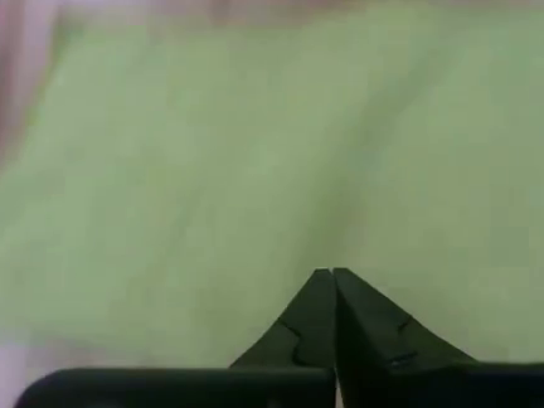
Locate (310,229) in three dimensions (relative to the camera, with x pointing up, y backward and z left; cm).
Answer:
(-0.9, -14.0, -1.3)

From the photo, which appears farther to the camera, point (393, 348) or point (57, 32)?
point (57, 32)

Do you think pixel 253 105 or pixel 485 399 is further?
pixel 253 105

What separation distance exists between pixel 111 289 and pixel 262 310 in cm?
6.0

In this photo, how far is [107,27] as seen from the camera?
0.218 metres

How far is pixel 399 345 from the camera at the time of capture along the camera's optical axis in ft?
0.210

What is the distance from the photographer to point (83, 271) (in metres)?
0.158

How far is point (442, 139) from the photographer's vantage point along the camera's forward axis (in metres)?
0.142

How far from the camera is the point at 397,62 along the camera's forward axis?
6.32 inches

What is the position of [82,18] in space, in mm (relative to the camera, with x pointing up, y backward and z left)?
(101, -227, 102)

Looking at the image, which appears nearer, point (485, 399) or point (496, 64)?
point (485, 399)

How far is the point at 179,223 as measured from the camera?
0.157 m

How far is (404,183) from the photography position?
13.9 centimetres

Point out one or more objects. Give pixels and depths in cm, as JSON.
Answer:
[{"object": "cloth", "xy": [262, 174], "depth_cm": 15.4}]

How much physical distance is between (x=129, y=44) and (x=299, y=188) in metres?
0.124

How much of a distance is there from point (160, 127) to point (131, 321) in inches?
3.16

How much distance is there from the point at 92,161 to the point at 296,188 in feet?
0.302

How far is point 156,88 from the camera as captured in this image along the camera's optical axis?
18.8 centimetres
